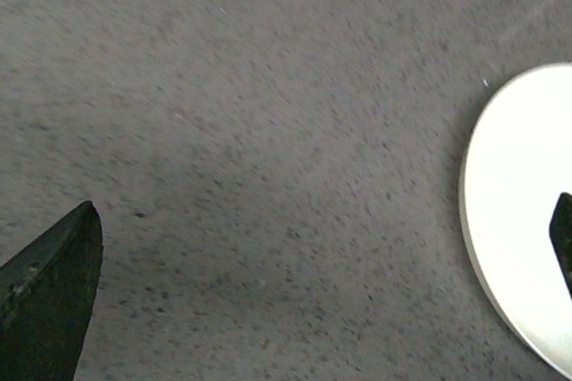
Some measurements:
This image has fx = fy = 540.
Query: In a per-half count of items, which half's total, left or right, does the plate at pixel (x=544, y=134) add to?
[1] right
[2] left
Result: 1
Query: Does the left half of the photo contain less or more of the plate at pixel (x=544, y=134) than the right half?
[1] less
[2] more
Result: 1
